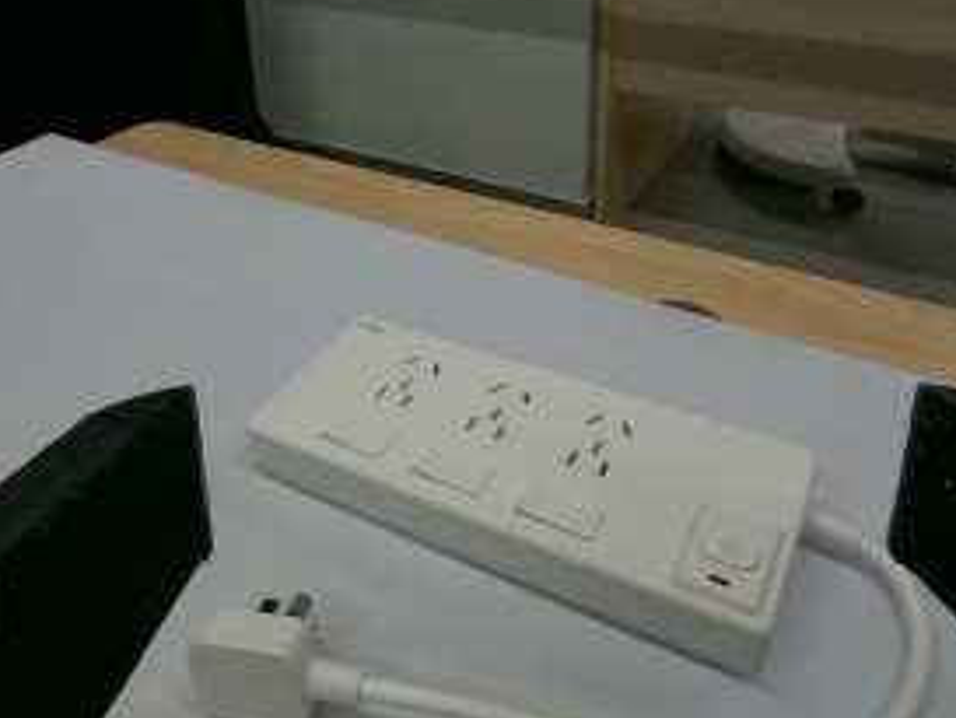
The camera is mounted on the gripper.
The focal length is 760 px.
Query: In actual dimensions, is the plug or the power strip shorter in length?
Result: the plug
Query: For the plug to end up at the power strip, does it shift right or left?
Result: right
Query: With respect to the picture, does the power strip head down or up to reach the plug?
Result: down
